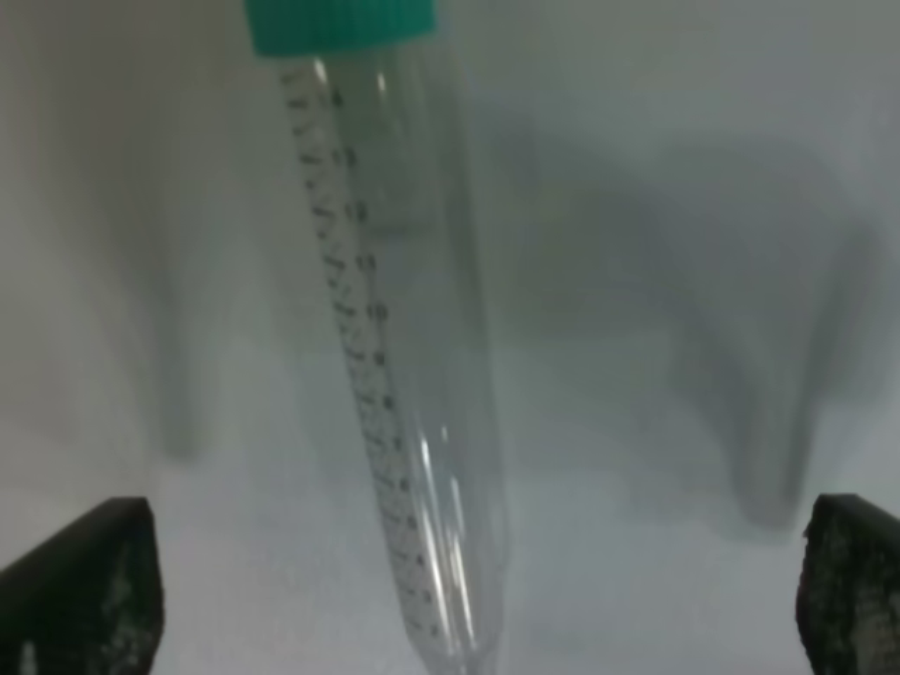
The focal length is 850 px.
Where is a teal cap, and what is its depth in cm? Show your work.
Location: (286, 27)
Opposite edges: (251, 28), (433, 28)
Apparent size = 433 - 251 = 182 px
Physical size: about 2.3 cm
Distance from the camera = focal length * physical size / apparent size = 850 * 2.3 / 182 = 10.7 cm
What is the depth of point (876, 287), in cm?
12.1
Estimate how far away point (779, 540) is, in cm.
13.7
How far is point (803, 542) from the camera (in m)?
0.137
